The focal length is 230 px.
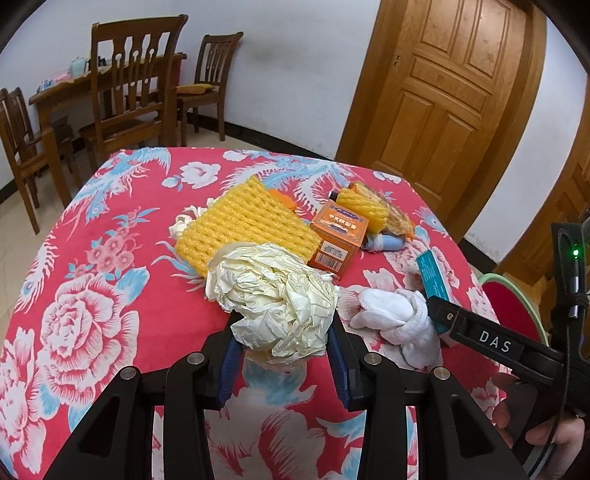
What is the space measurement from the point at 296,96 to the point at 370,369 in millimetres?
1637

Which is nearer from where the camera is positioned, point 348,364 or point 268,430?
point 348,364

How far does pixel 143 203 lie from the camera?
23.0cm

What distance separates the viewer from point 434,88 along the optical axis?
103.1cm

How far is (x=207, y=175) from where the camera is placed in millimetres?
295

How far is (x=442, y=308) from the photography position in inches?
5.77

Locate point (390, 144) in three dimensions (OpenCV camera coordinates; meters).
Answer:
(0.646, -0.650, 1.405)

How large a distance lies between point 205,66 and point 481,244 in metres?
2.38

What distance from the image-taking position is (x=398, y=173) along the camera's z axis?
4.835ft

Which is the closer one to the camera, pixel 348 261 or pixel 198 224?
pixel 198 224

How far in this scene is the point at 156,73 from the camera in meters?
0.70

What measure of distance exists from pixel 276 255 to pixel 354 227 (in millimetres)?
109

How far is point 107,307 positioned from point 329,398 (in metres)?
0.18

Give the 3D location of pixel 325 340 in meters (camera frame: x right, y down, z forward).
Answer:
(0.013, 0.042, 0.092)

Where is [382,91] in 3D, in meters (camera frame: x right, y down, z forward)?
(0.576, -0.973, 1.224)

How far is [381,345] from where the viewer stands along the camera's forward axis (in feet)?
0.55

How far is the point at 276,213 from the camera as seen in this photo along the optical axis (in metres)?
0.18

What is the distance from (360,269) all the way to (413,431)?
16.2cm

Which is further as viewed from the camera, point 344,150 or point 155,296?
point 344,150

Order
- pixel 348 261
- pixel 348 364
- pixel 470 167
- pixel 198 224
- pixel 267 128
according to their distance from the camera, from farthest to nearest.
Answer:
pixel 267 128
pixel 470 167
pixel 348 261
pixel 198 224
pixel 348 364

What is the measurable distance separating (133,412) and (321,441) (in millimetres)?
122

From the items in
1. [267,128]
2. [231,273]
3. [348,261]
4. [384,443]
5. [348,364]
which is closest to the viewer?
[384,443]

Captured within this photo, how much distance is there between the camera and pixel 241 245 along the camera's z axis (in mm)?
112
